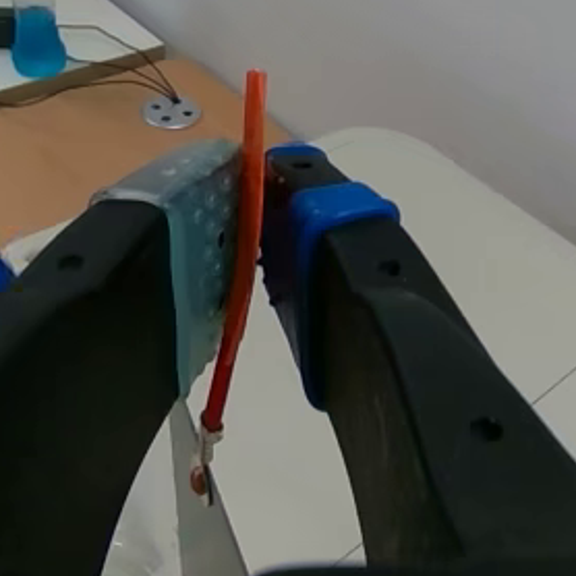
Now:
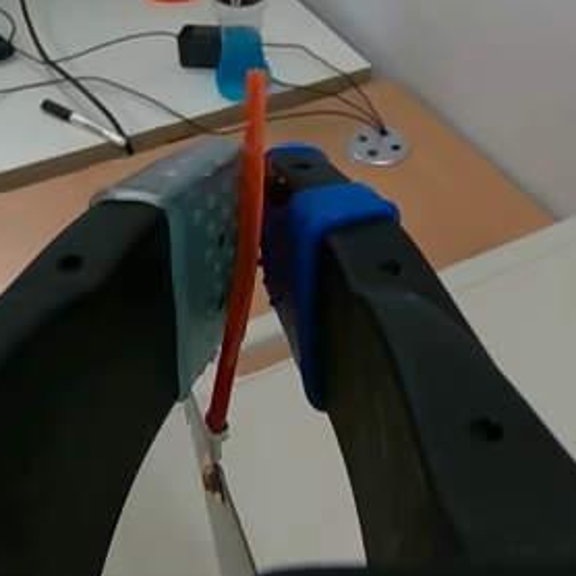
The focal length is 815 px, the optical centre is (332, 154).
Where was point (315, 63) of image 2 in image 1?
[111, 42]
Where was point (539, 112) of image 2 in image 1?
[311, 72]
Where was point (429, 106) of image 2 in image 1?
[218, 77]
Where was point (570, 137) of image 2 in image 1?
[338, 91]
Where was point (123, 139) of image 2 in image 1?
out of view
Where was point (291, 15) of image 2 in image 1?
out of view
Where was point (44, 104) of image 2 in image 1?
out of view
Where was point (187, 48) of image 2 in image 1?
out of view
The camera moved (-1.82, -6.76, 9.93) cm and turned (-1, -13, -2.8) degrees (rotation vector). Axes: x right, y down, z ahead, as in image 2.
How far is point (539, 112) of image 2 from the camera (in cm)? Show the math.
Match in image 1: (311, 72)
Lens distortion: small
With the camera's turn undone = (311, 72) rotated by (1, 13, 2.8) degrees = (503, 59)
Shift in y = 59 - 112 = -53 px
Pixels from centre = 59 - 154 = -95 px
Depth = (focal length * move down - pixels from centre * move ahead) / shift = (815 * (-6.76) - (-95) * 9.93) / (-53) = (-5509.4 - (-943.35)) / (-53) = -4566.05 / (-53) = 86.2 cm
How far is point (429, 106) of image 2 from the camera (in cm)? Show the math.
Match in image 1: (218, 77)
Lens distortion: small
With the camera's turn undone = (218, 77) rotated by (1, 13, 2.8) degrees = (408, 62)
Shift in y = 62 - 106 = -44 px
Pixels from centre = 62 - 154 = -92 px
Depth = (focal length * move down - pixels from centre * move ahead) / shift = (815 * (-6.76) - (-92) * 9.93) / (-44) = (-5509.4 - (-913.56)) / (-44) = -4595.84 / (-44) = 104.5 cm
